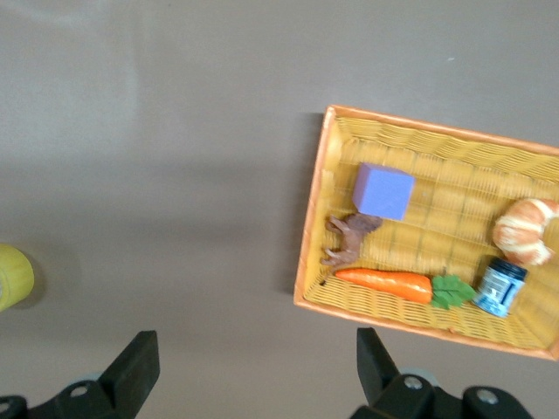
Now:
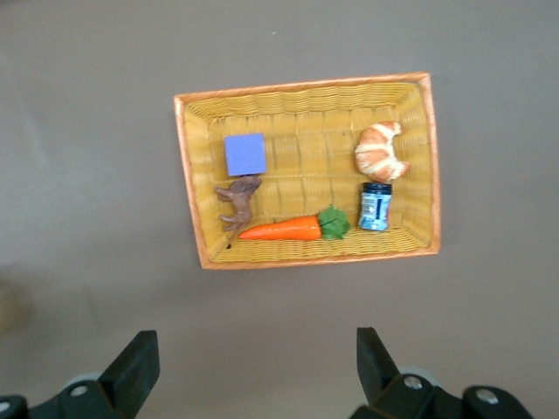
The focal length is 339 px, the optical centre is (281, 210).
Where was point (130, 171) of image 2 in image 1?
[233, 166]
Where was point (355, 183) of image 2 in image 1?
[479, 253]
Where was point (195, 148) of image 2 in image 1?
[327, 168]
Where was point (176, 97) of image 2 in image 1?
[331, 106]
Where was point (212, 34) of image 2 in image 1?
[379, 39]
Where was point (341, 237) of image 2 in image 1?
[448, 308]
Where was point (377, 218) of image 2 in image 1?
[502, 303]
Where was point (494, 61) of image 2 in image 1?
out of view
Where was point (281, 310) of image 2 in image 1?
[351, 361]
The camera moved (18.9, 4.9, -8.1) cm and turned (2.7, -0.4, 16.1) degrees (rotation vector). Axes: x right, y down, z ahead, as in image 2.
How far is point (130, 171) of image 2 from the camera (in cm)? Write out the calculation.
In image 1: (233, 166)
Lens distortion: small
Corrected for the turn = (233, 166) rotated by (-2.7, 0.4, -16.1) degrees = (228, 197)
Disparity in x = 228 - 130 = 98 px
Pixels from centre = 228 - 281 = -53 px
Depth = (focal length * move right - pixels from centre * move ahead) / disparity = (339 * 18.9 - (-53) * (-8.1)) / 98 = (6407.1 - 429.3) / 98 = 5977.8 / 98 = 61.0 cm
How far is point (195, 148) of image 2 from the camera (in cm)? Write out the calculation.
In image 1: (327, 168)
Lens distortion: small
Corrected for the turn = (327, 168) rotated by (-2.7, 0.4, -16.1) degrees = (318, 173)
Disparity in x = 318 - 195 = 123 px
Pixels from centre = 318 - 281 = 37 px
Depth = (focal length * move right - pixels from centre * move ahead) / disparity = (339 * 18.9 - 37 * (-8.1)) / 123 = (6407.1 - (-299.7)) / 123 = 6706.8 / 123 = 54.5 cm
